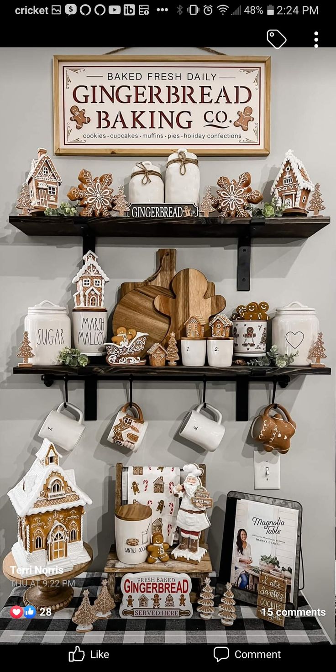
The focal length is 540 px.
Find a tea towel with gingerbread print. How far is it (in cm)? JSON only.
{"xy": [156, 496], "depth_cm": 145.8}
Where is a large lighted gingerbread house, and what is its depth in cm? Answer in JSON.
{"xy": [48, 517], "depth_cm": 131.7}
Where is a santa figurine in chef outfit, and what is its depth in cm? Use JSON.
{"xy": [191, 515], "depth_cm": 138.9}
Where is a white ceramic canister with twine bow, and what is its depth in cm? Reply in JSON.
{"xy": [182, 178], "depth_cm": 141.9}
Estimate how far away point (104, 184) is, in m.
1.416
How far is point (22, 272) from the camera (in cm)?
152.5
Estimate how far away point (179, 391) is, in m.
1.538
